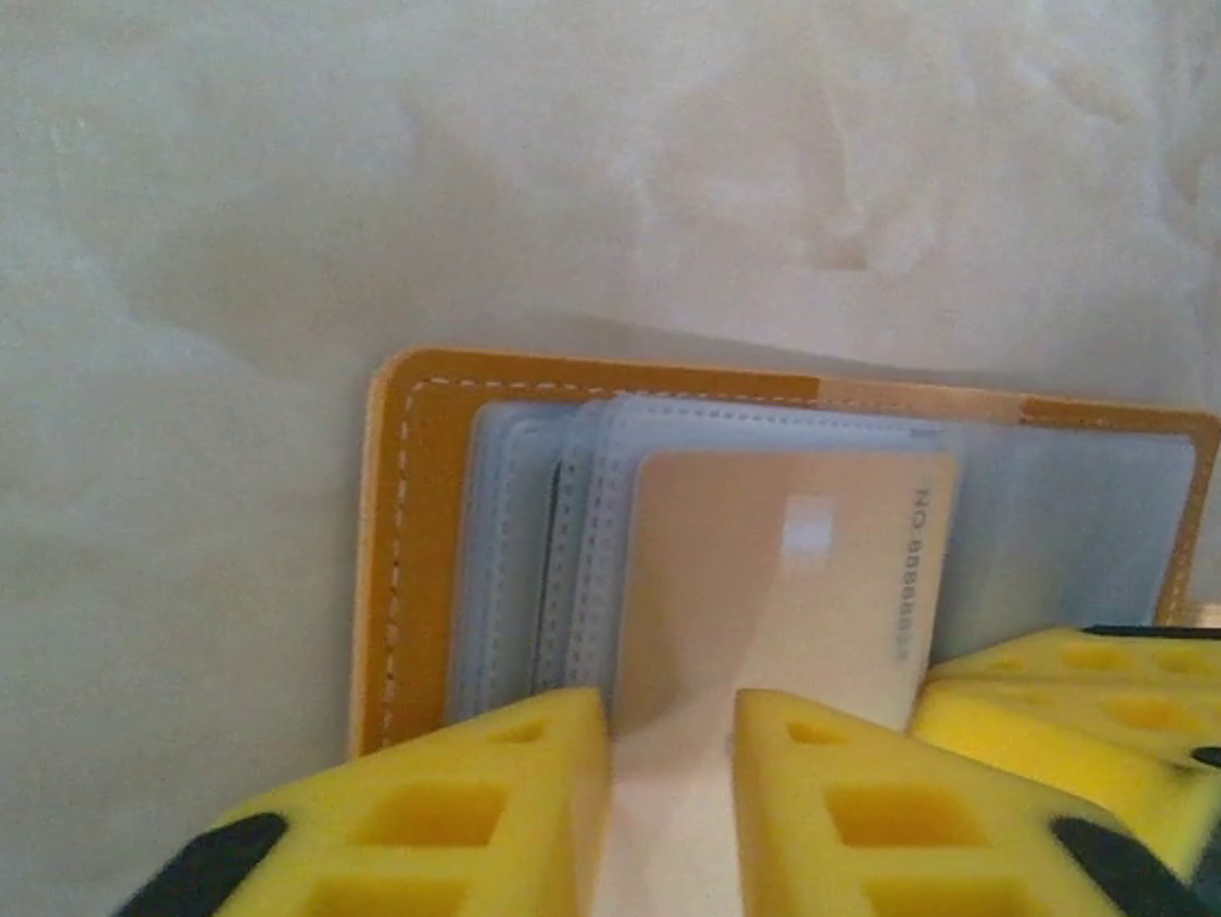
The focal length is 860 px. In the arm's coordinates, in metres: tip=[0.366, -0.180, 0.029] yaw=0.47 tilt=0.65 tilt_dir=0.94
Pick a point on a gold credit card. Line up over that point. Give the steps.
Gold credit card: at (791, 563)
Spot straight below the gripper: (648, 717)
Gap right in the picture ~ 0.019 m
Gap up in the picture ~ 0.015 m
Picture right, in the arm's axes = (cos(yaw), sin(yaw)) = (cos(0.47), sin(0.47)) = (0.892, 0.453)
Picture up, in the arm's axes = (-sin(yaw), cos(yaw)) = (-0.453, 0.892)
Move = gap right * picture right + gap up * picture up = 0.019 * (0.892, 0.453) + 0.015 * (-0.453, 0.892) = (0.010, 0.022) m
New position = tip + move = (0.366, -0.180) + (0.010, 0.022) = (0.376, -0.158) m
Distance to move = sqrt(0.010**2 + 0.022**2) = 0.024 m
Already lined up (within 0.02 m)? 0.024 >= 0.02, so no
